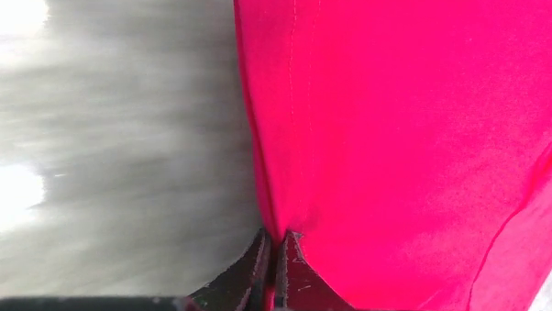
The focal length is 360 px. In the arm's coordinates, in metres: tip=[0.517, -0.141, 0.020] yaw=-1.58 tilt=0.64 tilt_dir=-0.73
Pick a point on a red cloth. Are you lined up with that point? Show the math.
Red cloth: pixel (416, 110)
Where the gripper would land if lowered vertically: (275, 235)
Error right in the picture ≈ 0.066 m
Error up in the picture ≈ 0.048 m
Picture right, in the arm's axes = (cos(yaw), sin(yaw)) = (cos(-1.58), sin(-1.58)) = (-0.009, -1.000)
Picture up, in the arm's axes = (-sin(yaw), cos(yaw)) = (1.000, -0.009)
Move = error right · picture right + error up · picture up = 0.066 · (-0.009, -1.000) + 0.048 · (1.000, -0.009) = (0.047, -0.066) m
New position = tip + move = (0.517, -0.141) + (0.047, -0.066) = (0.564, -0.207) m
Distance to move = √(0.047² + (-0.066)²) = 0.081 m
Lined up (within 0.02 m)? 0.081 ≥ 0.02, so no
